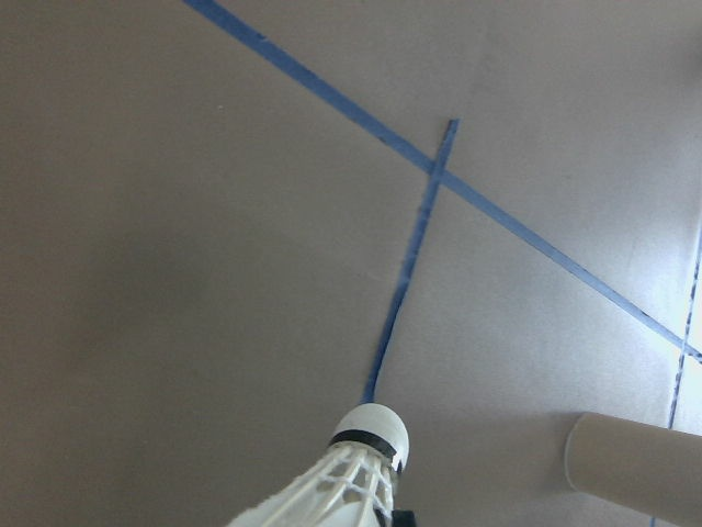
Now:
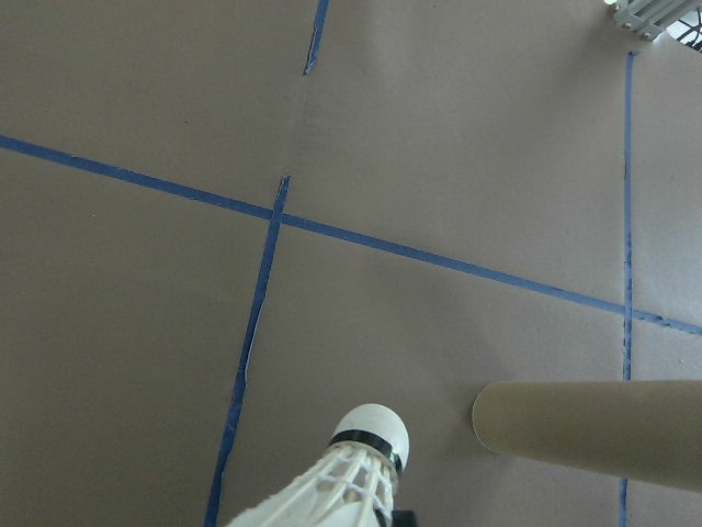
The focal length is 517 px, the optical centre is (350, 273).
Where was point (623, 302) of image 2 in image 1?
[682, 336]
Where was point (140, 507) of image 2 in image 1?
out of view
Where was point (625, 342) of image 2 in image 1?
[677, 377]
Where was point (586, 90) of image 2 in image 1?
[697, 101]
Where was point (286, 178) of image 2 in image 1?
[455, 121]
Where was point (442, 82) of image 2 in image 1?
[603, 48]
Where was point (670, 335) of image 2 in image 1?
out of view
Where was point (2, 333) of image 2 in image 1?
[61, 280]
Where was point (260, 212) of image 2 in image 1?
[422, 161]
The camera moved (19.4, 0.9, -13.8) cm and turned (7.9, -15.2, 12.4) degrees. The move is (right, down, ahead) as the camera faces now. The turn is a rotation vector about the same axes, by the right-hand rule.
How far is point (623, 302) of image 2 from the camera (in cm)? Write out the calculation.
Match in image 1: (682, 336)
Lens distortion: small
With the camera's turn undone = (682, 336) rotated by (-7.9, 15.2, -12.4) degrees = (949, 324)
Parallax in x = 949 - 623 = 326 px
Pixels from centre = 949 - 350 = 599 px
Depth = (focal length * move right - pixels from centre * move ahead) / parallax = (517 * 19.4 - 599 * (-13.8)) / 326 = (10029.8 - (-8266.2)) / 326 = 18296 / 326 = 56.1 cm
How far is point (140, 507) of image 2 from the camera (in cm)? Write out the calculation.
Match in image 1: out of view, so can't triangulate
Depth ≈ 37.1 cm
